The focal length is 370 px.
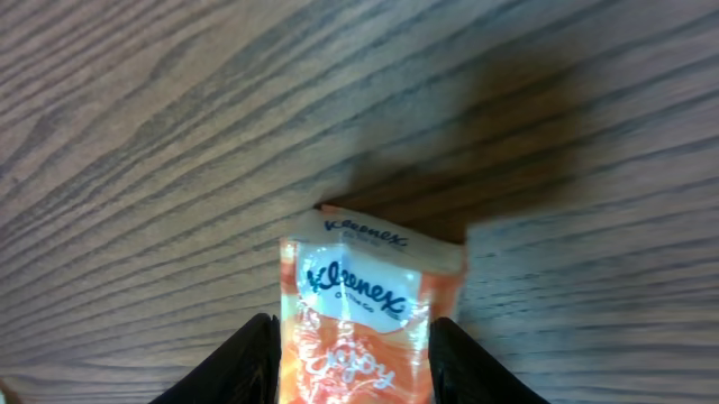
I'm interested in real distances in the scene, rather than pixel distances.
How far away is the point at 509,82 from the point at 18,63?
180mm

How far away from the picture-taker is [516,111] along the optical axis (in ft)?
0.32

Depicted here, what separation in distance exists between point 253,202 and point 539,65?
3.95 inches

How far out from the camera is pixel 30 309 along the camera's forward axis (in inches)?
7.88

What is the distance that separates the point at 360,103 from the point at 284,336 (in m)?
0.08

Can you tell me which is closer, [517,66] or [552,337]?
[517,66]

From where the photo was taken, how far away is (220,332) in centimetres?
16.3

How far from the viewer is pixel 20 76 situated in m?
0.14

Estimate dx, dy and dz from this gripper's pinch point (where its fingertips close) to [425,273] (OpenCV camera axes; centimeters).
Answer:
(1.8, -1.6, 0.2)

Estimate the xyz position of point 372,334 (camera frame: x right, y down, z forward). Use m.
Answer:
(0.005, 0.039, 0.105)

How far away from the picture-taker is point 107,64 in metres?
0.13

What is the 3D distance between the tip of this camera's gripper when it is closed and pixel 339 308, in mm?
11

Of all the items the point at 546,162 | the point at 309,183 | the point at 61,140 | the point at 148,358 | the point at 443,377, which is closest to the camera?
the point at 443,377

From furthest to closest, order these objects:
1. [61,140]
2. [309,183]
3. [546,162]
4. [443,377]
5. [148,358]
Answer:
[148,358]
[61,140]
[309,183]
[546,162]
[443,377]

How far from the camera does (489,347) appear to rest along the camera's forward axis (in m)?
0.13

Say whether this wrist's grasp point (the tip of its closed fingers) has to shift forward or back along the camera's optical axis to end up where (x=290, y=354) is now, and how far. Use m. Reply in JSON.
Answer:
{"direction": "forward", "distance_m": 0.021}

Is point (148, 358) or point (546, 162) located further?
point (148, 358)

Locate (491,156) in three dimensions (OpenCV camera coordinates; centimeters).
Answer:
(3.9, -1.3, 10.5)

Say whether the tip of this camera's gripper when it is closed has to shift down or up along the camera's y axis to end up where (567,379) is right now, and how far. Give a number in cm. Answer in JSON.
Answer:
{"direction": "down", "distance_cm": 2.6}

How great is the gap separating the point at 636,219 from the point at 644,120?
0.03m

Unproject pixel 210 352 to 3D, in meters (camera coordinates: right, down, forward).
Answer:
(-0.068, 0.072, 0.170)

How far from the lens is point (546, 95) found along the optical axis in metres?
0.10

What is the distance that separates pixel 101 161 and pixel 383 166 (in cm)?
11.7

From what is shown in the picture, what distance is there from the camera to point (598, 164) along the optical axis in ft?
0.32

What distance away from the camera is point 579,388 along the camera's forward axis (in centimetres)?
12.3

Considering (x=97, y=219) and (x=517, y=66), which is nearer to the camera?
(x=517, y=66)

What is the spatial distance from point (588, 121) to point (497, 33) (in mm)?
33
